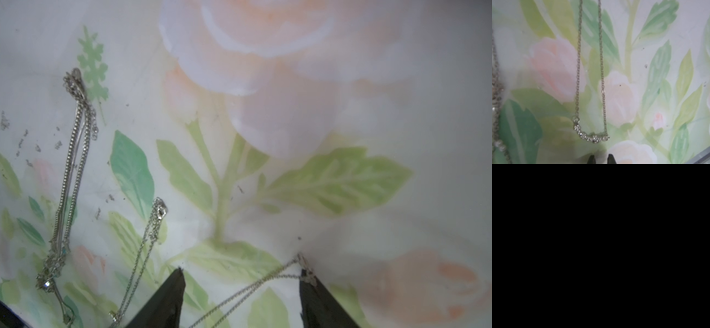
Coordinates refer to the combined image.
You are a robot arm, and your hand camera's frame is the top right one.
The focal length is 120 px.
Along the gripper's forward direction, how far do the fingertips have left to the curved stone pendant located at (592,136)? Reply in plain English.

For the fingertips to be even with the curved stone pendant located at (592,136), the arm must advance 0.008m.

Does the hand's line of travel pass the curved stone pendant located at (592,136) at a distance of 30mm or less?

yes

